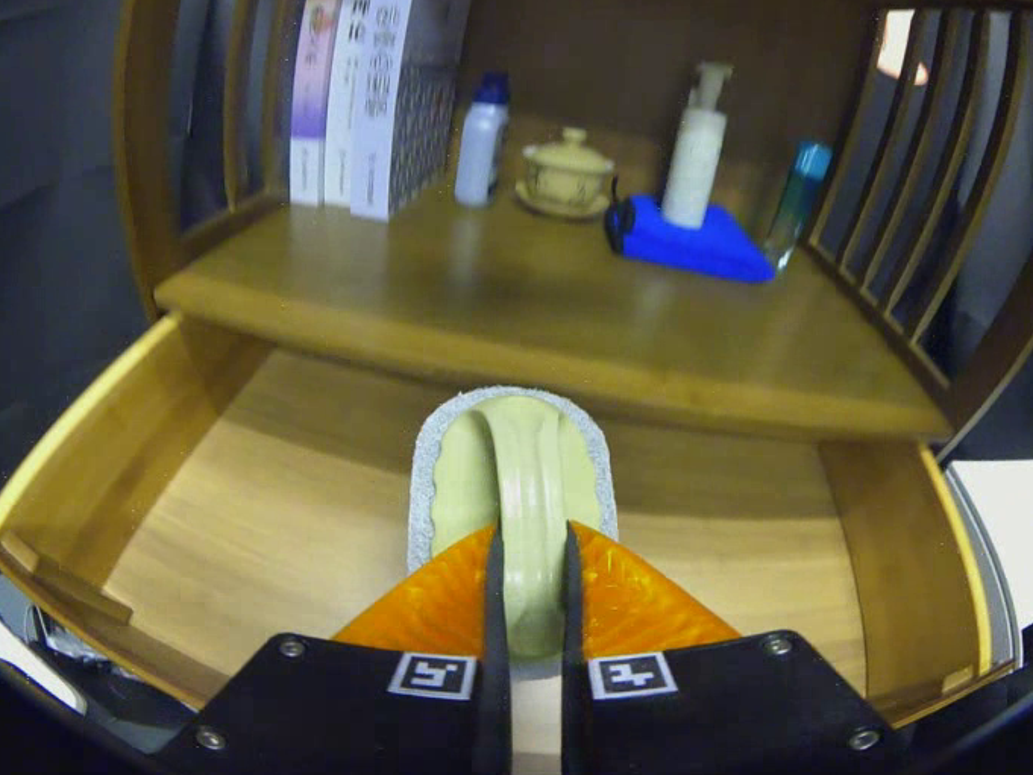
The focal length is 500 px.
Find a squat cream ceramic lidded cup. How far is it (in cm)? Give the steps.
Location: (568, 172)
Edge pixels: (522, 166), (613, 179)
Size in the image = √((613 - 522)² + (179 - 166)²) = 92 px
Actual size ≈ 8.0 cm
Depth = focal length × actual size / size in the image = 500 × 8.0 / 92 = 43.5 cm
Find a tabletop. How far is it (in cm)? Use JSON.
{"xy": [522, 313], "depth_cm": 29.1}
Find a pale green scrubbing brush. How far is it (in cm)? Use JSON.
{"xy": [522, 480], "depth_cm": 14.1}
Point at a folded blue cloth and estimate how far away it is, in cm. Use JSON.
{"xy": [706, 246], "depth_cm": 39.2}
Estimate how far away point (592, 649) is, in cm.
7.4
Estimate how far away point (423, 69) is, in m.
0.35
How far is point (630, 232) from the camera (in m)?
0.39
